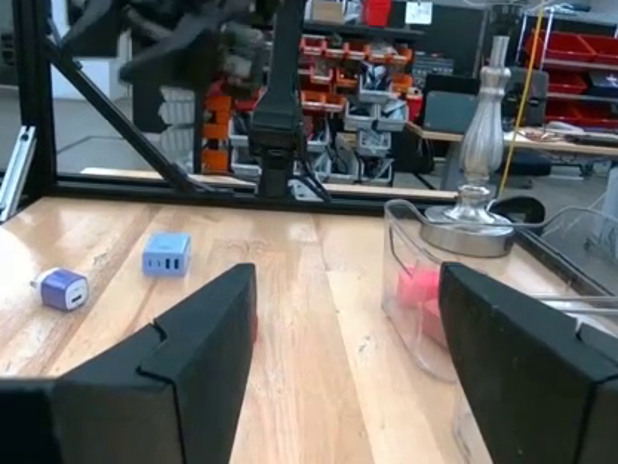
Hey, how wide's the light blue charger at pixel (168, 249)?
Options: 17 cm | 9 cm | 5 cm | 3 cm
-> 5 cm
